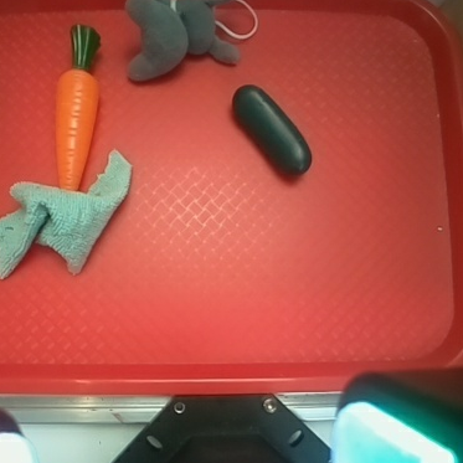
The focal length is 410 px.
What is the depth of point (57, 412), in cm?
28.2
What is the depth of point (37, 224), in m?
0.261
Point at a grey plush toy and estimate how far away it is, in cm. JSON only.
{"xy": [178, 25], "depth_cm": 26.4}
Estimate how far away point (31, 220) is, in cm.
25.8
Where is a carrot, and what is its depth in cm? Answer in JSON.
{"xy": [78, 89], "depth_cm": 27.6}
